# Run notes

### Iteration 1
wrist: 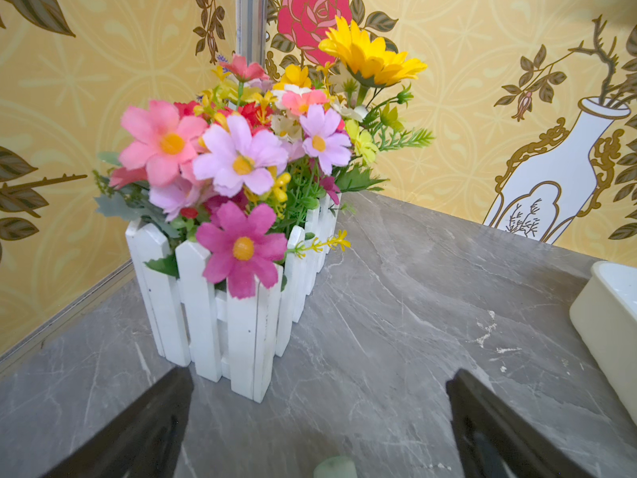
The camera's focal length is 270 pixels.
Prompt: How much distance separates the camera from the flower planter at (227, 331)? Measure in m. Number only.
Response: 0.175

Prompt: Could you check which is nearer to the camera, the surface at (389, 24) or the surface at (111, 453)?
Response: surface at (111, 453)


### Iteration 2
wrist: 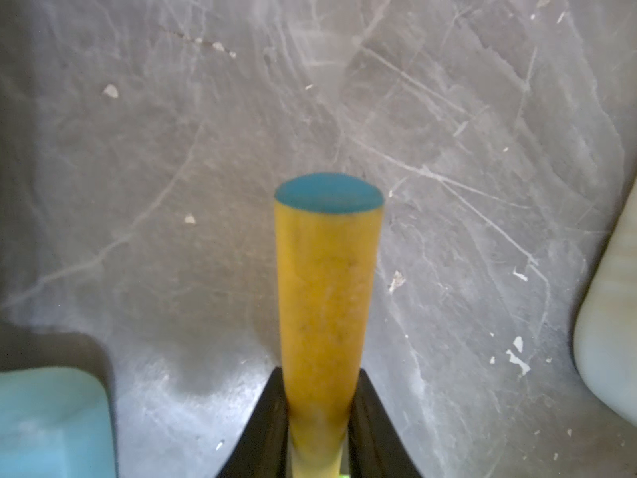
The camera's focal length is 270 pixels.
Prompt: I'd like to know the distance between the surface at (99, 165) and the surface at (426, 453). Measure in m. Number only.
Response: 0.201

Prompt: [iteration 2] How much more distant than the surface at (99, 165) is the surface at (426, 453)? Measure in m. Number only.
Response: 0.057

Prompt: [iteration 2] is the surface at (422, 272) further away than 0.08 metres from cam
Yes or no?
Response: Yes

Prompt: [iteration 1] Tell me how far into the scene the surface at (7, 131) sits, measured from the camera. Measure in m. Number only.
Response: 0.195

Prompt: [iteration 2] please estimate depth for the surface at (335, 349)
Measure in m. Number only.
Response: 0.065

